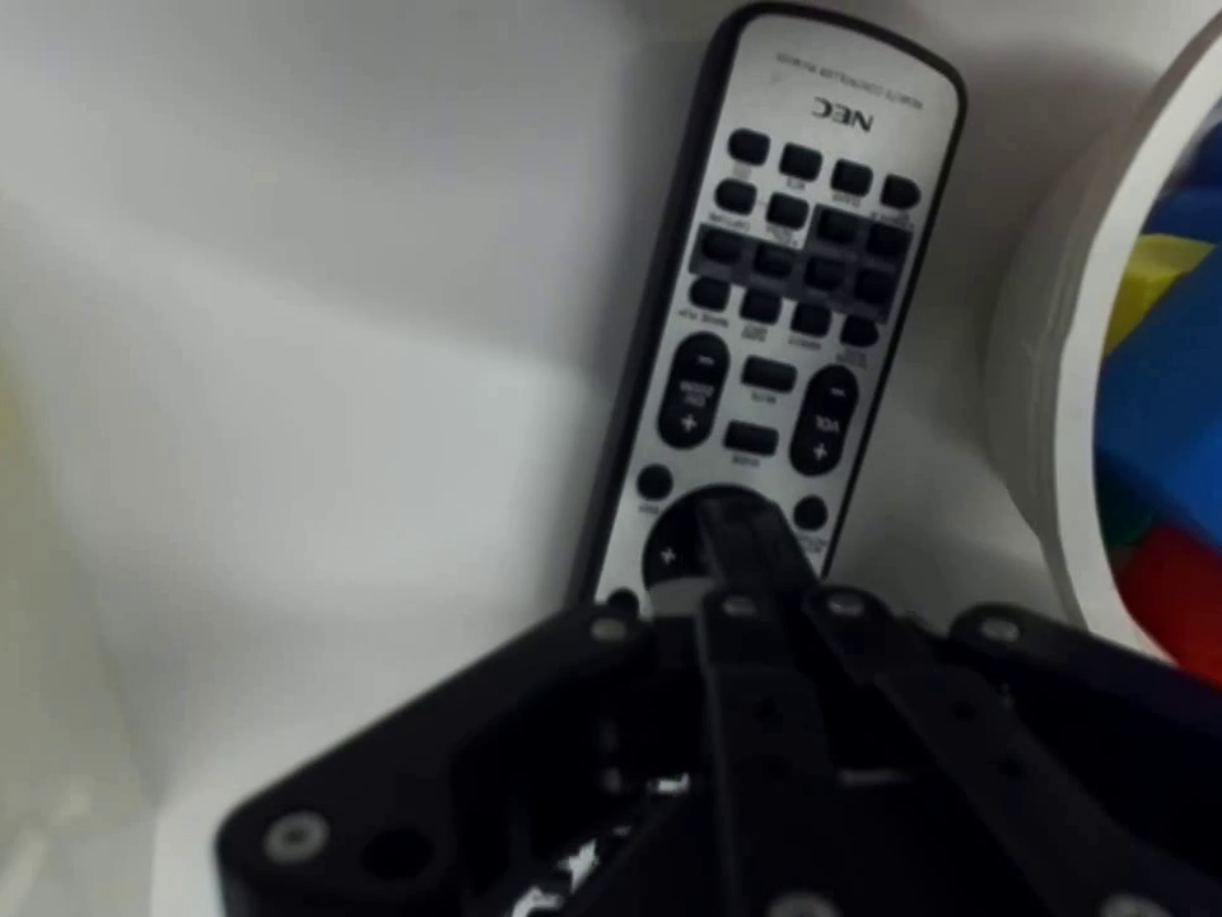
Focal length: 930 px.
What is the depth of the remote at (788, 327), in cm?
18.3
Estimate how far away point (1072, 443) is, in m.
0.151
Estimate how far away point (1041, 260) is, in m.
0.170
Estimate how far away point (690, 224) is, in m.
0.167
